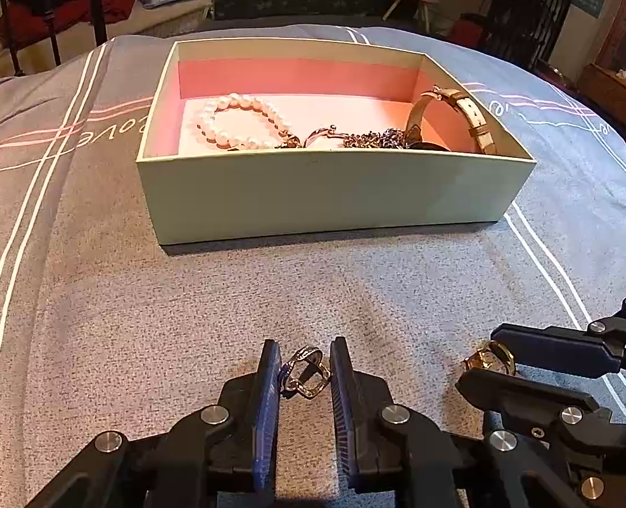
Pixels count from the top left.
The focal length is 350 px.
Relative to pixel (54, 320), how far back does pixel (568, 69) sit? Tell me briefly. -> 1.662 m behind.
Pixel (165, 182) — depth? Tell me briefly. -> The camera is 0.128 m from pixel (165, 182).
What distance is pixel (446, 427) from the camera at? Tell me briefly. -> The depth is 0.115 m.
